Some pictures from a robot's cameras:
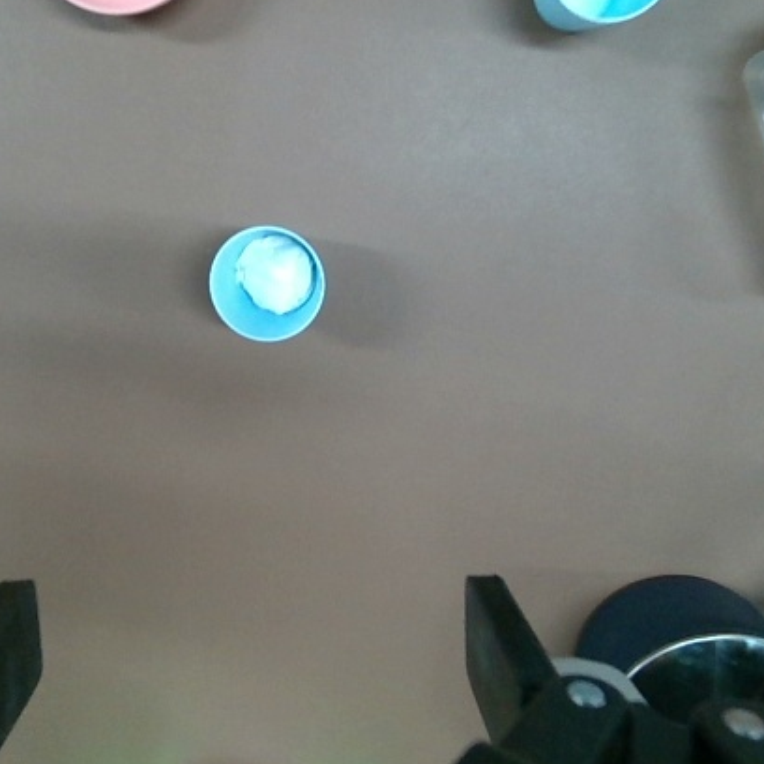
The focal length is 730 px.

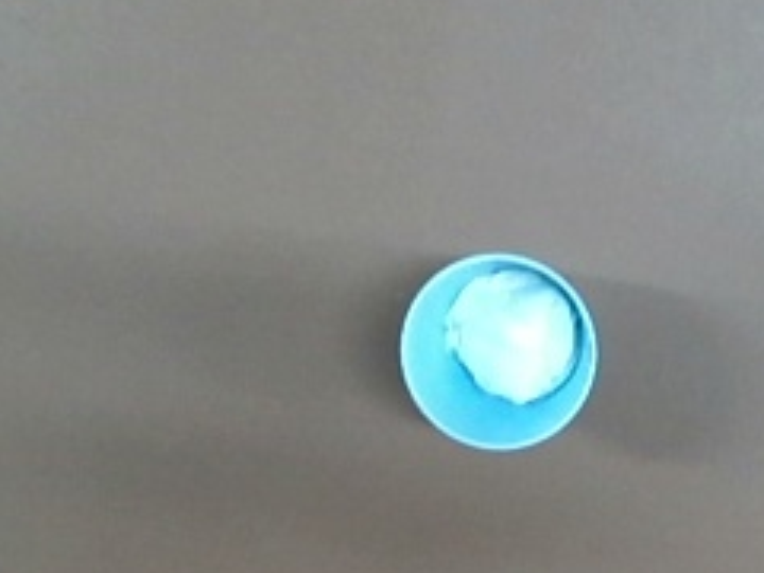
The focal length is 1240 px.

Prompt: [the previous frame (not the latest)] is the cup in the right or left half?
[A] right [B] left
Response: B

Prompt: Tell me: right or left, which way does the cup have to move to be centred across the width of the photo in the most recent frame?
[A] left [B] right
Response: A

